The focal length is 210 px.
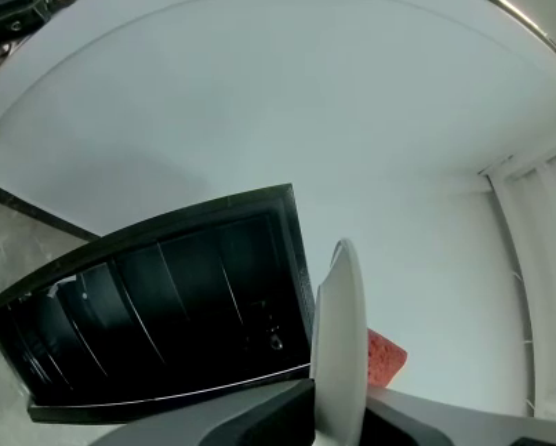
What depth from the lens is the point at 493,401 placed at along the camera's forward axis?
2.031 ft

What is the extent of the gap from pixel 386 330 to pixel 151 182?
4.309ft

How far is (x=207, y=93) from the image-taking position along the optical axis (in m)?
0.562

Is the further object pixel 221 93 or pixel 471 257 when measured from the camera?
pixel 471 257

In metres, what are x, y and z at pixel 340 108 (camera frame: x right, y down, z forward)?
(0.196, -0.403, 0.683)

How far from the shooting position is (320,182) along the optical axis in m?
1.113

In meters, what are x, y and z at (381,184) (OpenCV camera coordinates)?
(0.619, -0.259, 1.194)

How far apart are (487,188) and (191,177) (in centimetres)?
198.9

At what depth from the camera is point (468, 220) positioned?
1120 mm

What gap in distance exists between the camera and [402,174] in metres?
1.142

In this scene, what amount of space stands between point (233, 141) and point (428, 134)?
852 mm

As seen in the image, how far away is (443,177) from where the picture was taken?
1211 millimetres

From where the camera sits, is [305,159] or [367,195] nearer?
[305,159]

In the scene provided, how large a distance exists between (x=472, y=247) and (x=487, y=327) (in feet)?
1.912

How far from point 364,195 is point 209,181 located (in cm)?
83.7

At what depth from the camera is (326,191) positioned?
118.5cm

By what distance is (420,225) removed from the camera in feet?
3.645

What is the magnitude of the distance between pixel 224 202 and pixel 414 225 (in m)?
1.183

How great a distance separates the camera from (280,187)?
365 millimetres

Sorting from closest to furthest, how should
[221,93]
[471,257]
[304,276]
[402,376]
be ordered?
[304,276], [221,93], [402,376], [471,257]

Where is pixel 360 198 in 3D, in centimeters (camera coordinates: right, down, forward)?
(47.4, -15.9, 116.9)

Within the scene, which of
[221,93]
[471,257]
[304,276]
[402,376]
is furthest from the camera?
[471,257]
